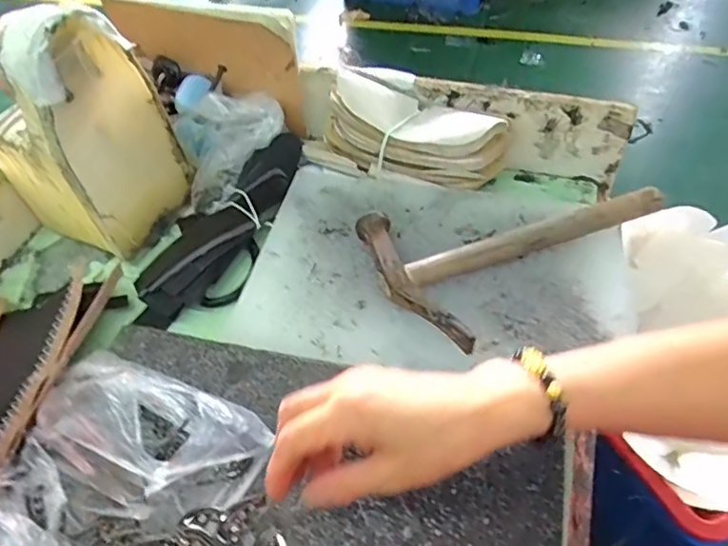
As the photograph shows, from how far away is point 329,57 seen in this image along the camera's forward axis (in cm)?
198.6

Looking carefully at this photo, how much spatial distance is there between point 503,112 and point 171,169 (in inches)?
12.35

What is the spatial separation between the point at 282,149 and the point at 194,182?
92 mm

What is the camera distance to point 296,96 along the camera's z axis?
0.583 m

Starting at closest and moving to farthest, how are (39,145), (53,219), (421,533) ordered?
(421,533), (39,145), (53,219)

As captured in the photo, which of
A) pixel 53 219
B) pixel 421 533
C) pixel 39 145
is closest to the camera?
pixel 421 533

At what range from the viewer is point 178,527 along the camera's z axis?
0.350m

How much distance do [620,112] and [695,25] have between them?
198.3cm

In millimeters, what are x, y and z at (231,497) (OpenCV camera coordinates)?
(-83, 141, 365)

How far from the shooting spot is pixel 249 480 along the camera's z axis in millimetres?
369

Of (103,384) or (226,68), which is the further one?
(226,68)

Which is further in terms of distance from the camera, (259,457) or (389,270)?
(389,270)

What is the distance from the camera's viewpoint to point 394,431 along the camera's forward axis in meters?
0.300

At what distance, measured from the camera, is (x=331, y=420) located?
0.303 m

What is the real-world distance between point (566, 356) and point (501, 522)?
0.108m

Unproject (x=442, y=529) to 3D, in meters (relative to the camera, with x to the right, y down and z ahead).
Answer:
(0.047, 0.154, 0.347)

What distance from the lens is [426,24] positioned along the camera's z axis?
79.41 inches

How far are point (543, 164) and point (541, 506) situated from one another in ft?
1.097

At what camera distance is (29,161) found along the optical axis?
1.545ft

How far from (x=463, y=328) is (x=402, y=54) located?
182.5cm

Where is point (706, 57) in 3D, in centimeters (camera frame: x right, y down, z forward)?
(116.5, -73.3, 196.7)

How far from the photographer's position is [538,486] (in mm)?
358
